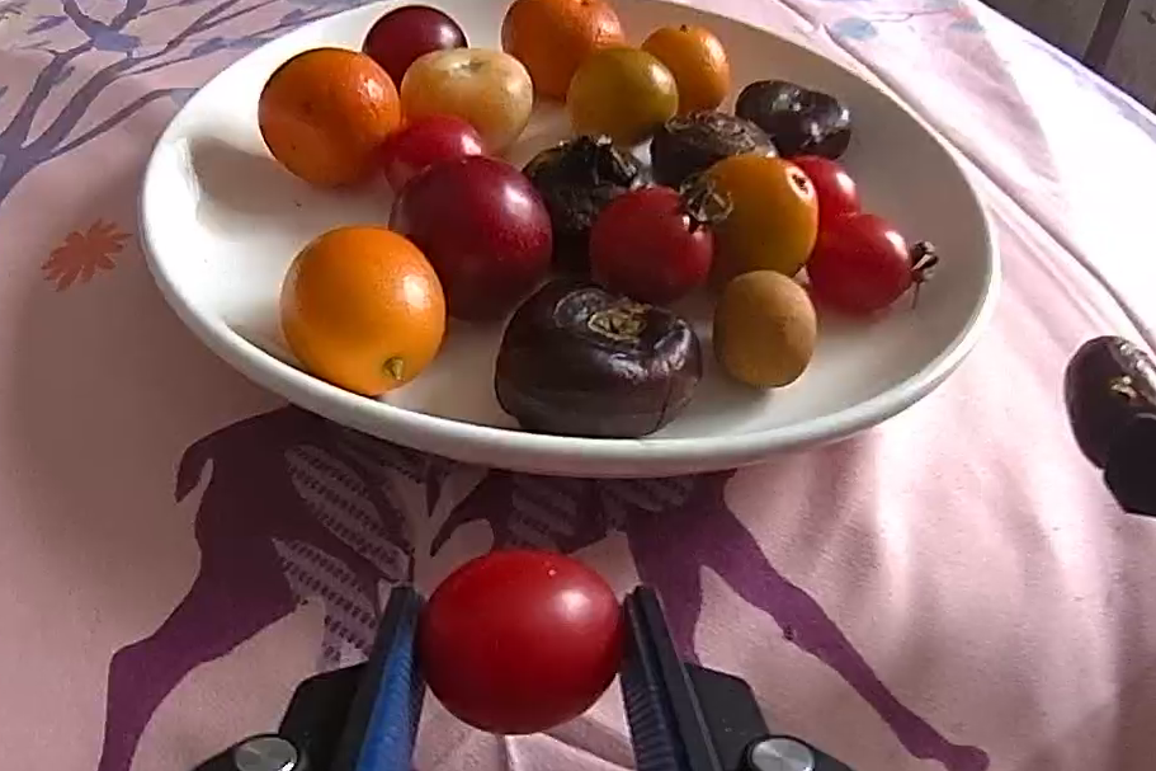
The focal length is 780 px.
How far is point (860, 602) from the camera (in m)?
0.157
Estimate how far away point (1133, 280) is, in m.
0.244
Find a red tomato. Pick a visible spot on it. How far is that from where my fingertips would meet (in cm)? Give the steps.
Where the fingertips would meet: pixel (519, 624), depth: about 13.1 cm
Red tomato: pixel (520, 635), depth: about 10.7 cm
Ahead = object depth - fingertip depth = 10.7 - 13.1 = -2.4 cm
Right of the fingertips: about 0.0 cm
Down from the fingertips: about -0.5 cm
Total distance = sqrt(ahead^2 + right^2 + down^2) = sqrt((-2.4)^2 + 0.0^2 + (-0.5)^2) = 2.5 cm
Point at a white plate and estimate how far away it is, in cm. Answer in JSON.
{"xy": [225, 216], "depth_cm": 21.8}
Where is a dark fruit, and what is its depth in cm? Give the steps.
Pixel: (591, 360)
Edge pixels: (500, 348), (699, 377)
Span in pixels = sqrt((699 - 500)^2 + (377 - 348)^2) = 201 px
True span: about 4.3 cm
Distance = focal length * true span / span in pixels = 780 * 4.3 / 201 = 16.7 cm
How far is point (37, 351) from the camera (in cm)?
20.1
